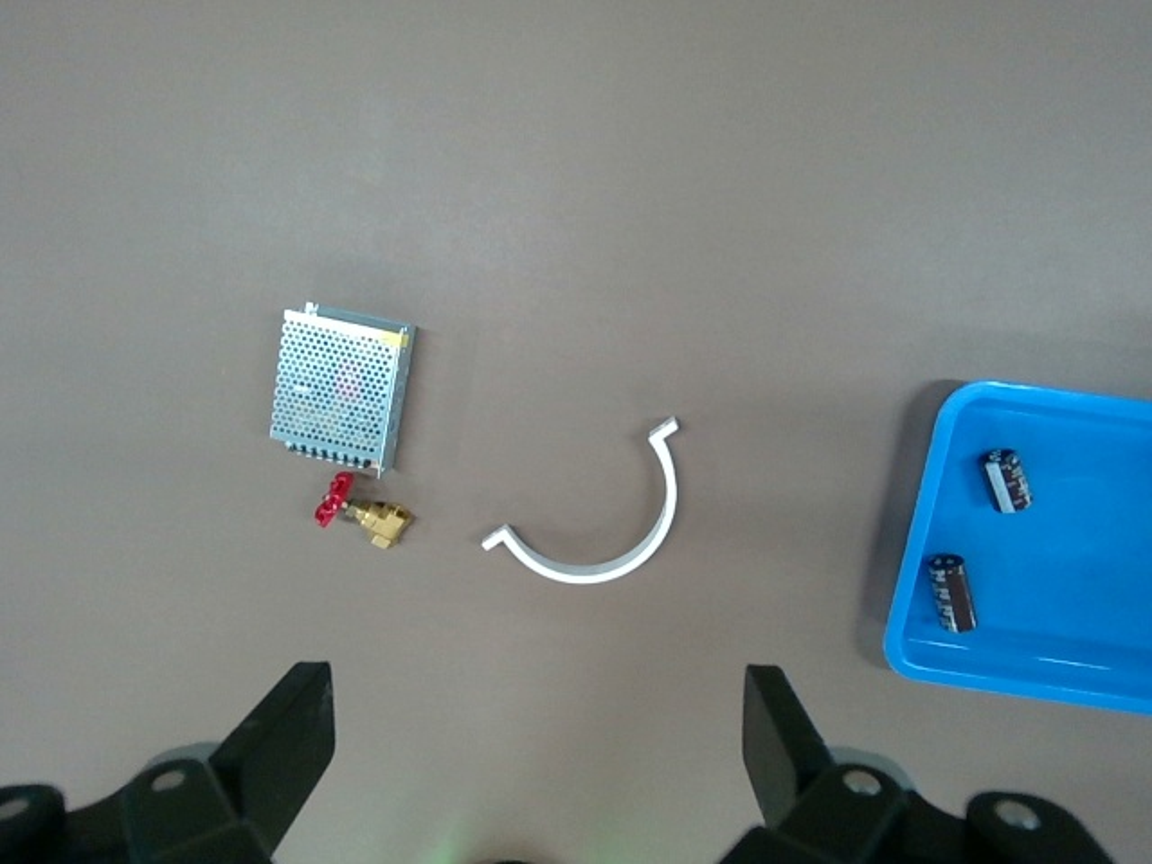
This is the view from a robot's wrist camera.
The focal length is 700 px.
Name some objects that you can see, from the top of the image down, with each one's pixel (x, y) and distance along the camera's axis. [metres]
- black cylindrical capacitor: [1003, 468]; 0.563 m
- white curved plastic handle: [573, 575]; 0.613 m
- blue plastic tray: [1062, 585]; 0.606 m
- black cylindrical capacitor: [951, 591]; 0.586 m

